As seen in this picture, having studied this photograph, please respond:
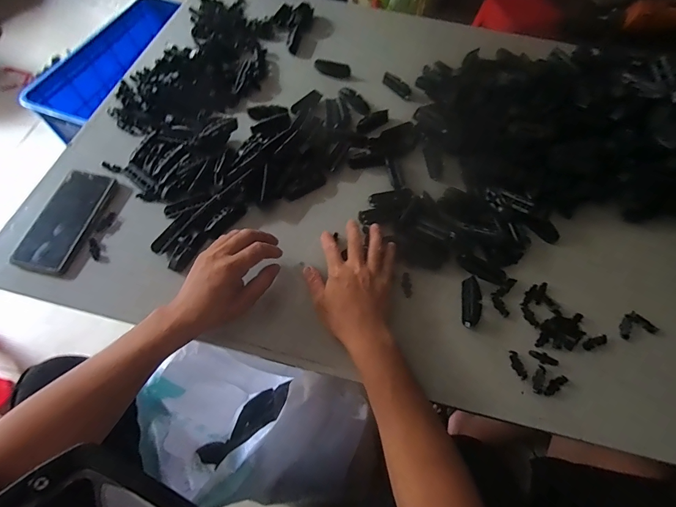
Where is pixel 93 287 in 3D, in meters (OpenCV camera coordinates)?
(-0.325, 0.044, 0.476)

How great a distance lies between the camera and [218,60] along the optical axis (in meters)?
0.67

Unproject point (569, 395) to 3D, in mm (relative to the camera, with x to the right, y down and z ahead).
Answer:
(289, 176, 436)

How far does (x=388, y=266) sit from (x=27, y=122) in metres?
1.49

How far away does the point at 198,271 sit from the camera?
0.42 meters

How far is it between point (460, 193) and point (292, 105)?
13.11 inches

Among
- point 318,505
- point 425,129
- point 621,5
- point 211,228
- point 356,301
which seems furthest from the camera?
point 621,5

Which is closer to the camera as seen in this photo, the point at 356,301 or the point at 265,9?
the point at 356,301

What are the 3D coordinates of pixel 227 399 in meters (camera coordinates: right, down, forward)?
(-0.209, 0.276, 0.675)

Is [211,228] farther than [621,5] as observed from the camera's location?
No

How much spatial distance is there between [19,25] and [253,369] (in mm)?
1788

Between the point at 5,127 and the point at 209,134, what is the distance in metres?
1.26

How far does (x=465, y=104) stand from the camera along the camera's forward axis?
1.917ft

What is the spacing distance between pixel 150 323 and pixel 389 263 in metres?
0.30

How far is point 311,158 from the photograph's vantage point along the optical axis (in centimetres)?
56.2

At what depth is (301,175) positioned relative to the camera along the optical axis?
0.55 meters

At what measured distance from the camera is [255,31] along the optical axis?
0.72m

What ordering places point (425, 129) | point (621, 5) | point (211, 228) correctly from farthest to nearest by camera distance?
point (621, 5) → point (425, 129) → point (211, 228)

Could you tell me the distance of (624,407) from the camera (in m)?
0.44

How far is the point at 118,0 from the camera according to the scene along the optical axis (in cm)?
168.5

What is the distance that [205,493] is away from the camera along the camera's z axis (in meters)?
0.49

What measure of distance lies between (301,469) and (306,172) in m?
0.60

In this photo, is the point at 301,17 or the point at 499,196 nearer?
the point at 499,196
